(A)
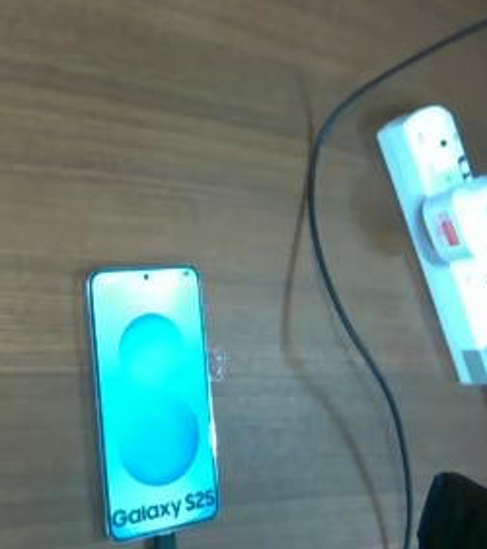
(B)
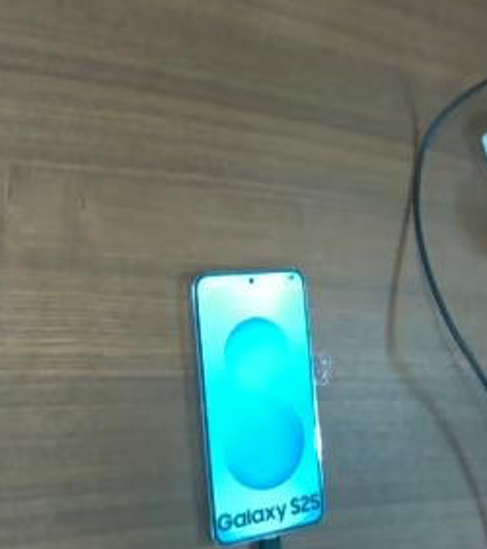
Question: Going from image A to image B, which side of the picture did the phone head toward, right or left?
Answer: right

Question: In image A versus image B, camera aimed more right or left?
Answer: right

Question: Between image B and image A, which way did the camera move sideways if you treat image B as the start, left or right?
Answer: right

